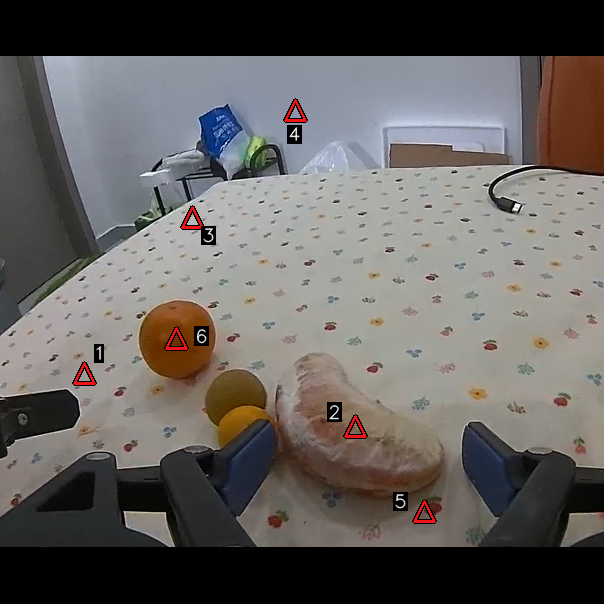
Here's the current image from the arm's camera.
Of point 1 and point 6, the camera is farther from point 1.
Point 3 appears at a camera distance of 46.9 centimeters.
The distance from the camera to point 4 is 176.9 centimeters.
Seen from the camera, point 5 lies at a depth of 14.1 centimeters.
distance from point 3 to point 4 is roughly 148.0 centimeters
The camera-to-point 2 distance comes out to 16.1 centimeters.
